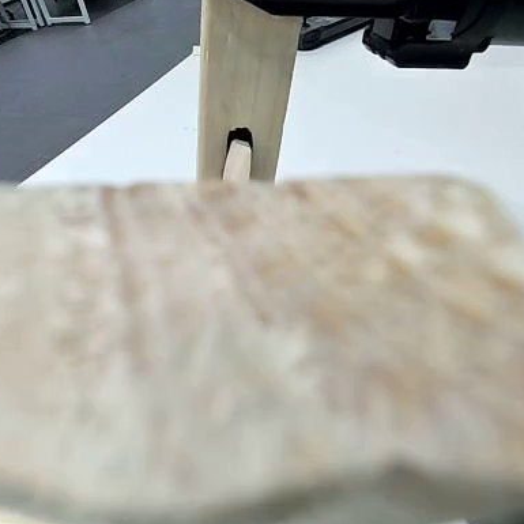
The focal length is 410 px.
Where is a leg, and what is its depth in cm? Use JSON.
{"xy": [248, 46], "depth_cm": 14.8}
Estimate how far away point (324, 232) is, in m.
0.073
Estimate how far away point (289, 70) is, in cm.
15.4
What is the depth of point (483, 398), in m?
0.049
